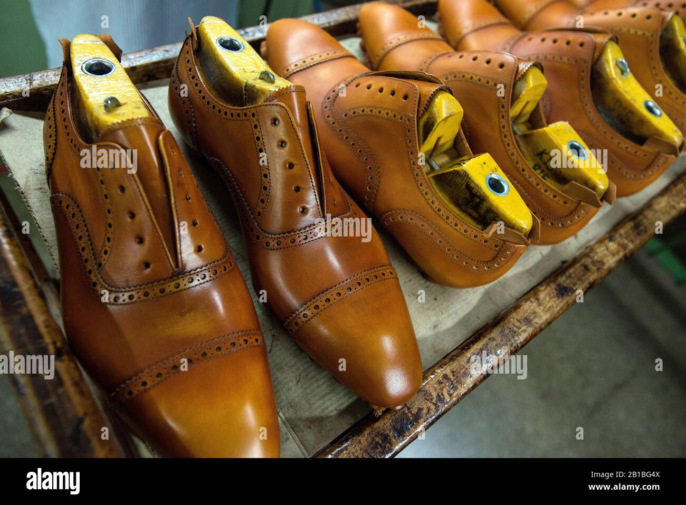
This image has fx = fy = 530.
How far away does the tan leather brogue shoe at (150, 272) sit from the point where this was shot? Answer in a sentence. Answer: Measured from the camera, the tan leather brogue shoe at (150, 272) is 29.7 cm away.
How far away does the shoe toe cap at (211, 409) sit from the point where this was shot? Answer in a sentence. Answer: Measured from the camera, the shoe toe cap at (211, 409) is 28.4 cm away.
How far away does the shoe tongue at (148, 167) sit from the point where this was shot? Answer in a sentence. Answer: Measured from the camera, the shoe tongue at (148, 167) is 29.7 cm away.
